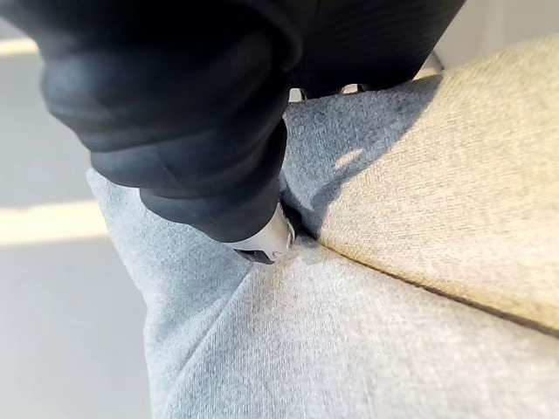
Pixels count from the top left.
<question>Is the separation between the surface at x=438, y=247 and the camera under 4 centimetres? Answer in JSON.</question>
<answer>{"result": false}</answer>
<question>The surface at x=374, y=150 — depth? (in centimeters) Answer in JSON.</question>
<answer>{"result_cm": 7.7}</answer>
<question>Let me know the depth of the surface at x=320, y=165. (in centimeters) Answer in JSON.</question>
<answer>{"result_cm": 8.9}</answer>
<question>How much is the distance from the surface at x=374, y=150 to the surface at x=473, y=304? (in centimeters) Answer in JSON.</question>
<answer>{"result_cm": 5.6}</answer>
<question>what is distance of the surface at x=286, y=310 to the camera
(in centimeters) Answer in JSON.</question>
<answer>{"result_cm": 9.4}</answer>
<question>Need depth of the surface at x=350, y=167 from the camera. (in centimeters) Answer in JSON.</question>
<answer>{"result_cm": 8.2}</answer>
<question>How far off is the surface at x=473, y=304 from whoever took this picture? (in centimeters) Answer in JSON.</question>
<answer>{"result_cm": 8.1}</answer>
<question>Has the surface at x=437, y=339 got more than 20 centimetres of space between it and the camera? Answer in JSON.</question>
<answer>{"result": false}</answer>
